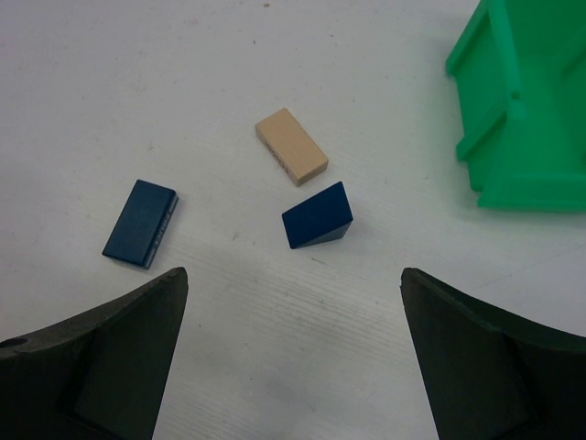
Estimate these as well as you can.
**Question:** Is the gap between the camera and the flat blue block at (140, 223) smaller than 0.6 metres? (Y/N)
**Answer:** Y

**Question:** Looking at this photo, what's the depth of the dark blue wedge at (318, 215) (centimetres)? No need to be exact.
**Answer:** 25 centimetres

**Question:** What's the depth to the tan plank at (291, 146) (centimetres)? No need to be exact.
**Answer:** 27 centimetres

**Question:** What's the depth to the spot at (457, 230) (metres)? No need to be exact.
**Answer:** 0.28 metres

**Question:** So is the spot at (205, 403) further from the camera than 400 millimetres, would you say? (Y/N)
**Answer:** N

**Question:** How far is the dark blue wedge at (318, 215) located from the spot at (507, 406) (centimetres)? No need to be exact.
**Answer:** 18 centimetres

